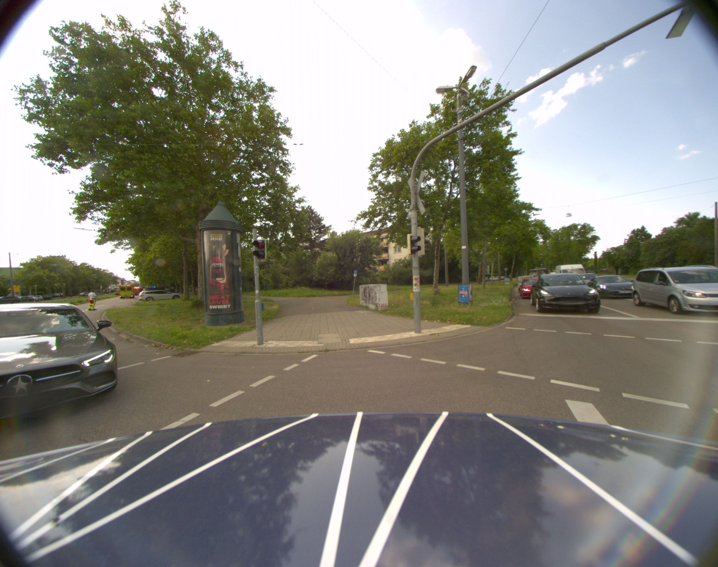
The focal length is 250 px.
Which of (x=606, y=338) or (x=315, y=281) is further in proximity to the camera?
(x=315, y=281)

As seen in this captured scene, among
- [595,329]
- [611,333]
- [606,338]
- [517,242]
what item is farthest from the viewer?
[517,242]

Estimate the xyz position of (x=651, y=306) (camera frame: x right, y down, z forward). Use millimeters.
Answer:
(11415, 795, 9893)

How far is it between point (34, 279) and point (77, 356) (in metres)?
97.8

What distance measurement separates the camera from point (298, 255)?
38.1m

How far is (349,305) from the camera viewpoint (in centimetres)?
1832

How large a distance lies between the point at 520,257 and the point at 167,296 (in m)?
70.4

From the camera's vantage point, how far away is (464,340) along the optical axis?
7.00 meters

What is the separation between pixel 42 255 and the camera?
247 ft

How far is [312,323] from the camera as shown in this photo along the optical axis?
1119cm

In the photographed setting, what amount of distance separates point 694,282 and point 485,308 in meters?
7.05

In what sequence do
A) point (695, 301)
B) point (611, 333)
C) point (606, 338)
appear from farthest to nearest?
point (695, 301)
point (611, 333)
point (606, 338)

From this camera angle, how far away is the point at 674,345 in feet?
18.4

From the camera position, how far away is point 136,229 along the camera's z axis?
56.2 ft

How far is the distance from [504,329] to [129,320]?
17464 mm

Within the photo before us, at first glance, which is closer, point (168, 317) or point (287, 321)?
point (287, 321)

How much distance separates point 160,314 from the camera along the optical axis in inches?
579

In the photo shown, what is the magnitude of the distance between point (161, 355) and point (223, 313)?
3592 mm

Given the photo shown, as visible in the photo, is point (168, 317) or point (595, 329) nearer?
point (595, 329)

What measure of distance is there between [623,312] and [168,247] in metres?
40.9

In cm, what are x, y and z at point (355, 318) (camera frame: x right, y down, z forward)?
(-24, 155, 1212)

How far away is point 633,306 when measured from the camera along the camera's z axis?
37.7 feet

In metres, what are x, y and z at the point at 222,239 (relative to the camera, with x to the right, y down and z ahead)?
(-5.69, -1.94, 10.42)
